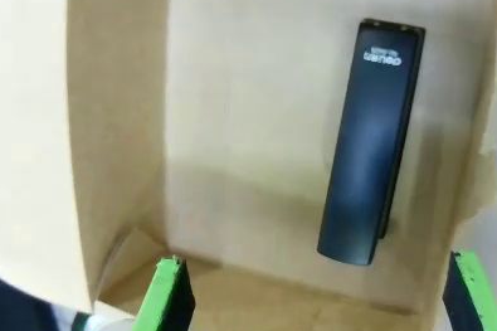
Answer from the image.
Between the black stapler located at (371,145) and the box located at (123,157), which is further from where the shot was taken?
the box
I'm curious how wide the black stapler located at (371,145) is.
0.031 m
How long is the black stapler located at (371,145) in actual size?
0.119 m
Between the black stapler located at (371,145) and the box located at (123,157), how far is it?
0.138 m
